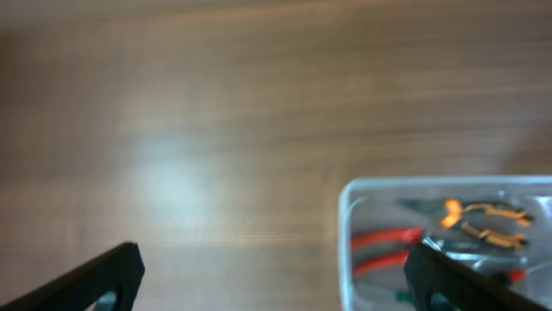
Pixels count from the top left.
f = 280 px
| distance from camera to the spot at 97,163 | 44.6cm. |
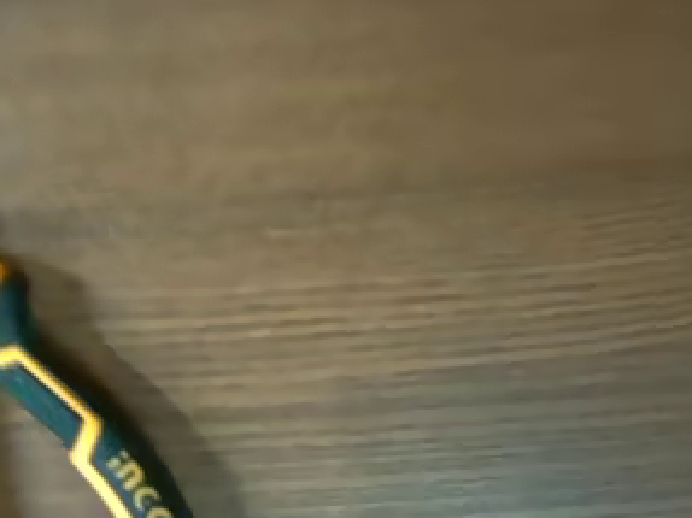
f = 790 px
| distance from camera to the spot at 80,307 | 18.4cm. |
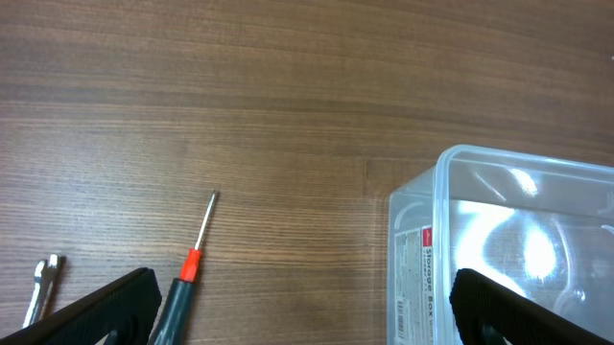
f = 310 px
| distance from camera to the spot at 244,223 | 26.1cm. |
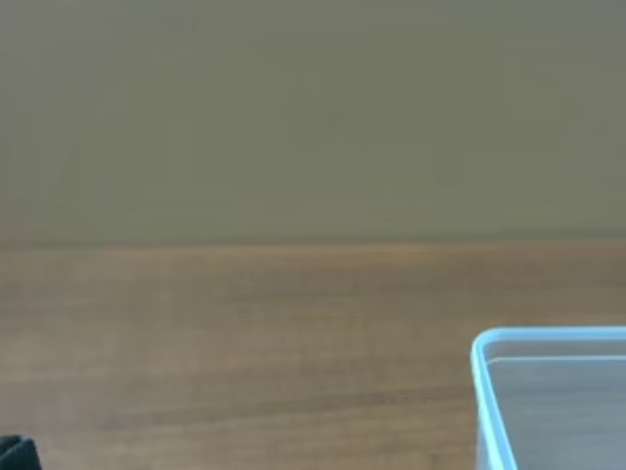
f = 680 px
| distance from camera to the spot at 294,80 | 59.1cm. |
